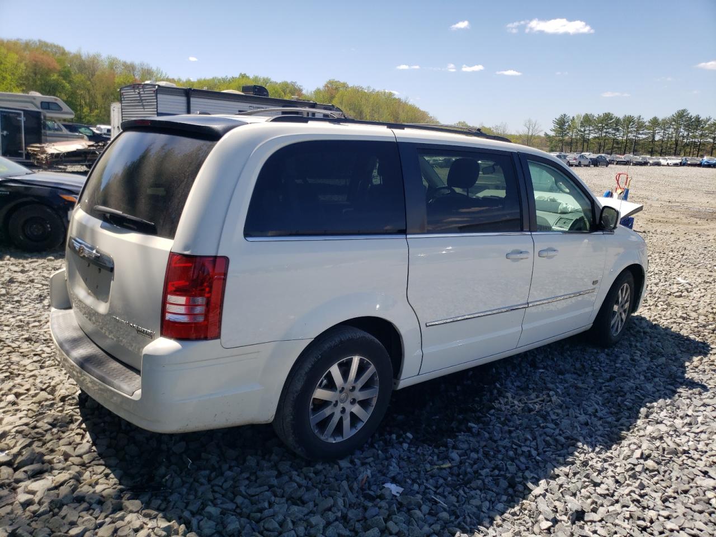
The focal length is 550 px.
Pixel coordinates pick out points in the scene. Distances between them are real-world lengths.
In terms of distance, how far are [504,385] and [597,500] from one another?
1.45 meters

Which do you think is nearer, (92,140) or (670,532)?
(670,532)

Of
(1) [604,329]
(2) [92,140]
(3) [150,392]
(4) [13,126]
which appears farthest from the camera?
(2) [92,140]

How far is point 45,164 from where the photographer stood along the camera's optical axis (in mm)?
20625

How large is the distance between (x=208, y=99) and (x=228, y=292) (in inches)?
631

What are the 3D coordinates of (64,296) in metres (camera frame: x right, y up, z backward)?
(-1.94, -0.18, -3.61)

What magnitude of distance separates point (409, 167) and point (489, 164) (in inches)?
36.4

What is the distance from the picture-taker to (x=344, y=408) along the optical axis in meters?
3.22

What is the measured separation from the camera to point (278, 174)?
2840mm

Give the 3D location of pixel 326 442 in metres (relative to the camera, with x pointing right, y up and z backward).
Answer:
(-0.18, -1.01, -3.16)

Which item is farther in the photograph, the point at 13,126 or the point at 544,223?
the point at 13,126

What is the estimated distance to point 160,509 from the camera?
2709 mm

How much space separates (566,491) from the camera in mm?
3146

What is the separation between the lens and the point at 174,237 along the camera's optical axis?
8.52 ft

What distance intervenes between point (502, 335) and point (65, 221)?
686 centimetres

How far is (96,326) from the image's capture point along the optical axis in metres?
3.07

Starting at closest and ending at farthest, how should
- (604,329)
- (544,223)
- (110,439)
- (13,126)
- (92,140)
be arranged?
(110,439) → (544,223) → (604,329) → (13,126) → (92,140)

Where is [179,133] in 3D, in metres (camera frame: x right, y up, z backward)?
(-0.97, 0.73, -2.97)

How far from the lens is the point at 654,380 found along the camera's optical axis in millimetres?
4789

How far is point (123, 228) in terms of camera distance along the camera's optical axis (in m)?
2.90

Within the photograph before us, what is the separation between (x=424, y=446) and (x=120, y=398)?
188cm

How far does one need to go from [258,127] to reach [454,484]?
229cm

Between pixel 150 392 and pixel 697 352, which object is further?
pixel 697 352
